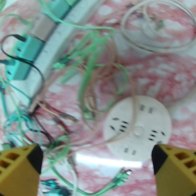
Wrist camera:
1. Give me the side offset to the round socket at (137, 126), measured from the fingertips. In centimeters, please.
right 5.4 cm
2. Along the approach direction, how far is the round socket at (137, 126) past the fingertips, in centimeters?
7.1 cm
